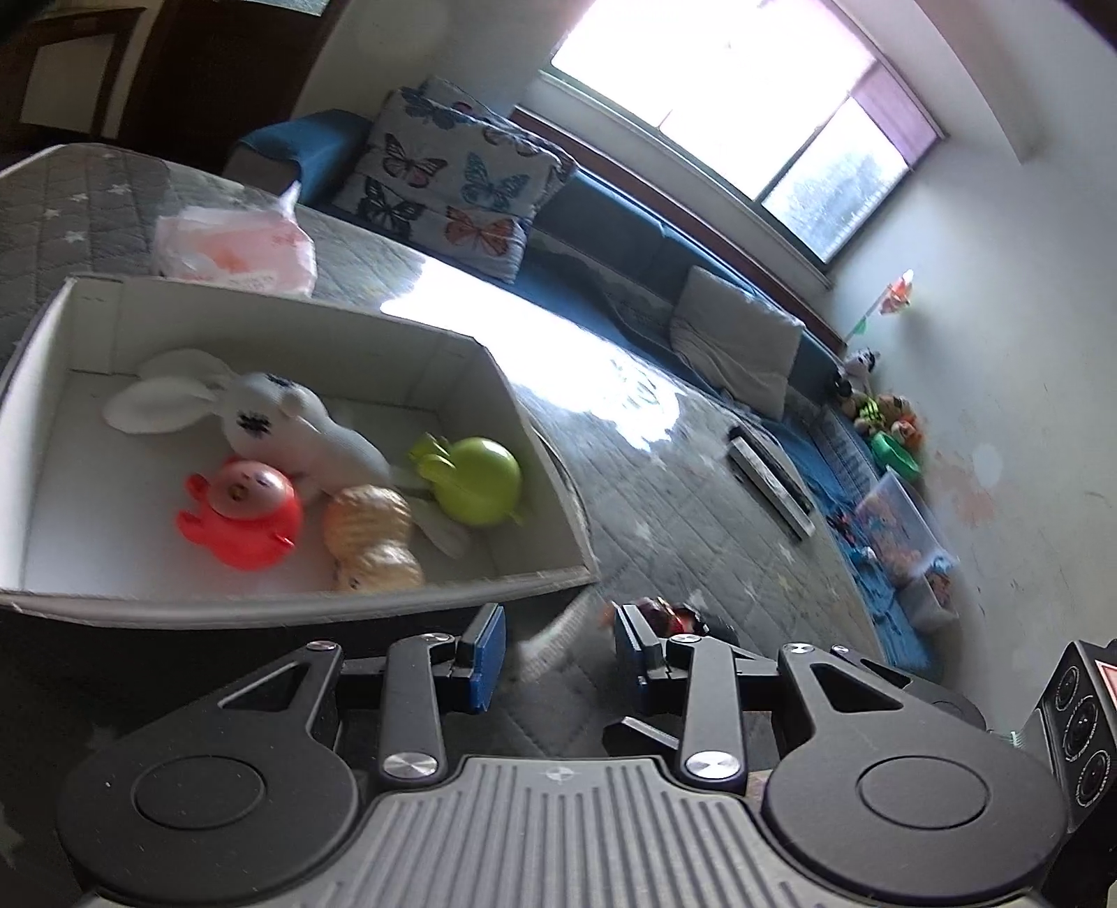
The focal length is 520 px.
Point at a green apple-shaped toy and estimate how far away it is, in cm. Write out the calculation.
Position in the image: (479, 479)
Edges: (422, 479), (522, 484)
Span in the image = sqrt((522 - 422)**2 + (484 - 479)**2) = 100 px
Real span ~ 5.4 cm
Depth = focal length * real span / span in the image = 520 * 5.4 / 100 = 28.1 cm
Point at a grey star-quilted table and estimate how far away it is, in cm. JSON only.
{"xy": [699, 517], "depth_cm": 48.9}
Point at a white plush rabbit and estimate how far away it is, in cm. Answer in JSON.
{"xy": [280, 427], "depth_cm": 22.3}
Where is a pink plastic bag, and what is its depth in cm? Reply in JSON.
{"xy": [234, 249], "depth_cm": 27.7}
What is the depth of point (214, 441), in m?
0.239
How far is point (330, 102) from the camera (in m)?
1.336
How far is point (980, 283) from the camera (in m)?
1.725
